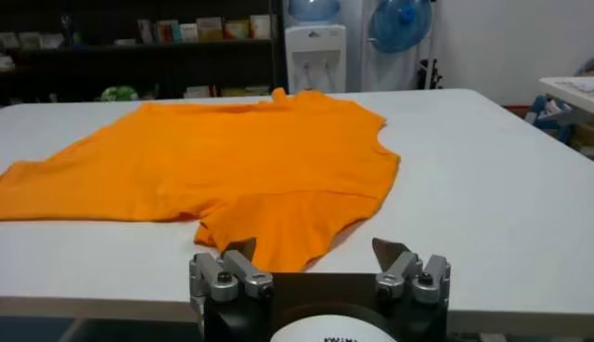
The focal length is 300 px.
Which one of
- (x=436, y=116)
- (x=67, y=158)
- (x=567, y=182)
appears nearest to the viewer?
(x=567, y=182)

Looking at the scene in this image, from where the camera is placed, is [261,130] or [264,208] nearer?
[264,208]

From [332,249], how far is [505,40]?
2102mm

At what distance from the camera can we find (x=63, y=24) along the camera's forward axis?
1.696 metres

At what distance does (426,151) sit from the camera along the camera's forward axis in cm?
44.1

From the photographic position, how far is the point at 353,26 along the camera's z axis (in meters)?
1.807

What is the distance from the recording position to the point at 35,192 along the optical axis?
395 millimetres

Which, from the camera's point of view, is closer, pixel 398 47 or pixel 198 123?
pixel 198 123

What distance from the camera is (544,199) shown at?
0.323 meters

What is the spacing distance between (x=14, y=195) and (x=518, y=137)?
0.712 meters

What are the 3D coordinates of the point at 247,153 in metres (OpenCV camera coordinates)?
(-0.081, -0.028, 0.465)

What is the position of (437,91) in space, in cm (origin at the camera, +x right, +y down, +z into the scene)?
(32.1, -18.8, 70.8)

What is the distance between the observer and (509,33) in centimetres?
177.3

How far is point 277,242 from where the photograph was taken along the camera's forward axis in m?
0.286

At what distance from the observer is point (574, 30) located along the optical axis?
5.716 feet

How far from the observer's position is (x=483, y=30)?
1.775 metres

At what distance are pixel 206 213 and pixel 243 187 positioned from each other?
5.9 cm

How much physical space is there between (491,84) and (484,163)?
187.2 cm

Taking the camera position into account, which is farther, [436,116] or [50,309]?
[436,116]

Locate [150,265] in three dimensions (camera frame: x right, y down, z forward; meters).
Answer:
(-0.136, 0.085, 0.275)

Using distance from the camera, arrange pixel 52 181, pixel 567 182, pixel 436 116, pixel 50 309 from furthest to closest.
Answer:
pixel 436 116
pixel 52 181
pixel 567 182
pixel 50 309

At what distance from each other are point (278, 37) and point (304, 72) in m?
0.347

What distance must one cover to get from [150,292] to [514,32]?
2248mm
